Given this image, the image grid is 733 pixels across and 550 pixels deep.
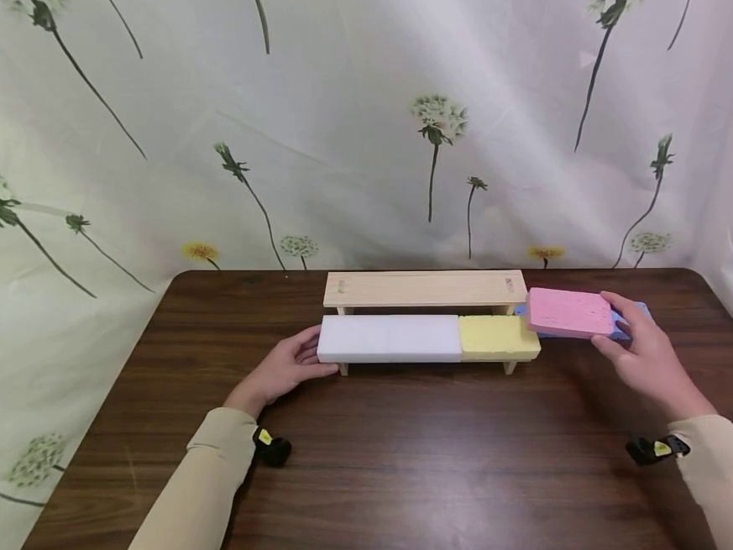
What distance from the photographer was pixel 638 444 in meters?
0.451

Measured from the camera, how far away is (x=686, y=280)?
0.708 metres

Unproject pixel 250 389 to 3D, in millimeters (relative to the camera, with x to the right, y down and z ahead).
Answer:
(-153, 168, 547)

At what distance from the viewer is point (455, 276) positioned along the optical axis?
1.961ft

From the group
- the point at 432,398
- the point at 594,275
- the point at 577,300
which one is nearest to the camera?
the point at 577,300

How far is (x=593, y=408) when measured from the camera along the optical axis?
555 mm

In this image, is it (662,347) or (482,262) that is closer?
(662,347)

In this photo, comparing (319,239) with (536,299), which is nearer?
(536,299)

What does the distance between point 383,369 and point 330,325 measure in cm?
11.8

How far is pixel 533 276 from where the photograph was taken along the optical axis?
81.0 cm

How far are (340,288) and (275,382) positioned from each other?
16.7cm

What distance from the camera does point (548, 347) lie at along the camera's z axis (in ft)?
2.077

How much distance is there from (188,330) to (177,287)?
119 mm

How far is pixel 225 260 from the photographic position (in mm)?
774

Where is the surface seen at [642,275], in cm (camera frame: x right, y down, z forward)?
(52.8, 0.1, 73.5)

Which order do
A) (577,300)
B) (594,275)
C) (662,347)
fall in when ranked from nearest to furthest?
(662,347) → (577,300) → (594,275)

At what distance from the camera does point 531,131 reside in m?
0.489

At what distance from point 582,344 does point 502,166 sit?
1.146ft

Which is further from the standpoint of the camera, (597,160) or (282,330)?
(282,330)

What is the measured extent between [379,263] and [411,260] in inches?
2.38

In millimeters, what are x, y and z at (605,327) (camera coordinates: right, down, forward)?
(308, 75, 501)

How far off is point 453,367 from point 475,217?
264 millimetres

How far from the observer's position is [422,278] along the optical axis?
608 mm
